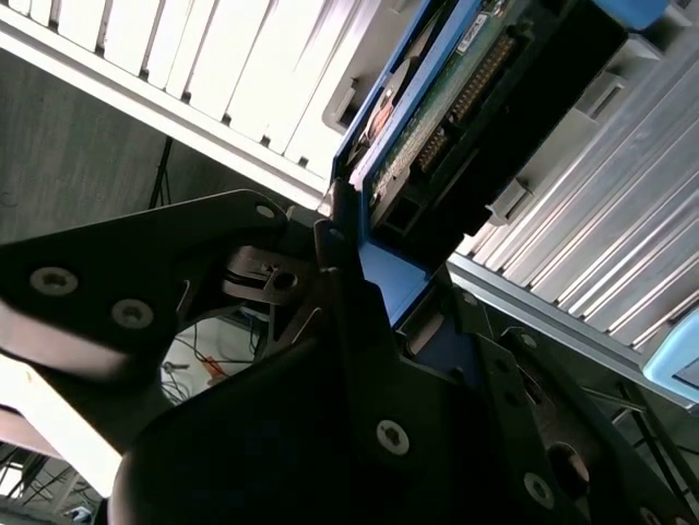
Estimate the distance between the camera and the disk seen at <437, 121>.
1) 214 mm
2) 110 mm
2
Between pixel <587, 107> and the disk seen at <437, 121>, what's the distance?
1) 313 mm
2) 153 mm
1
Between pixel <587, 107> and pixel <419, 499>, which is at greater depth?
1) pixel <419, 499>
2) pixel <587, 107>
2
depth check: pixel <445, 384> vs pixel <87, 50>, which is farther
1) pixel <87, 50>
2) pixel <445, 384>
1
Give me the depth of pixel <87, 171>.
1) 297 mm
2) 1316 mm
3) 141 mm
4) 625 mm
2
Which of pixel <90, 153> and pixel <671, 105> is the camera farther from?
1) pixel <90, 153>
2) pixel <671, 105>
1
